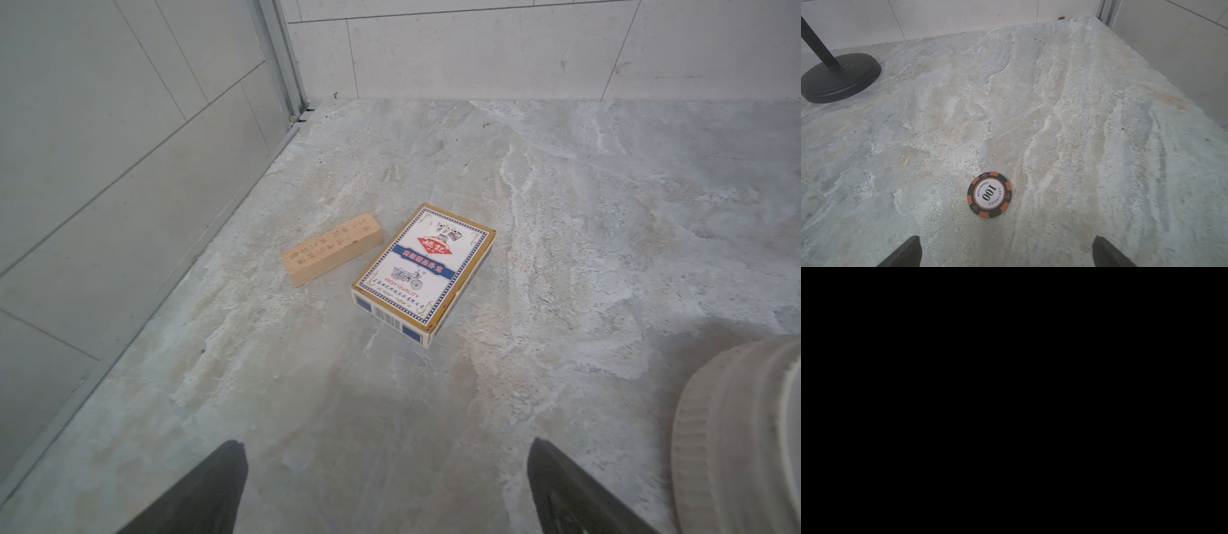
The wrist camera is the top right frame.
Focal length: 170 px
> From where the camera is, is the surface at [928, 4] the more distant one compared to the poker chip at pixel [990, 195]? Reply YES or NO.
YES
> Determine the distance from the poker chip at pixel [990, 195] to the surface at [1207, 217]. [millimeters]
174 millimeters
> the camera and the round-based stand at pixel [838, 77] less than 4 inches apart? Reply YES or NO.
NO
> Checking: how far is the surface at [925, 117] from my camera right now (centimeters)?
22.5 centimeters
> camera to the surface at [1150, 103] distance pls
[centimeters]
22.7 centimeters
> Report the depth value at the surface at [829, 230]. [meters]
0.137 meters
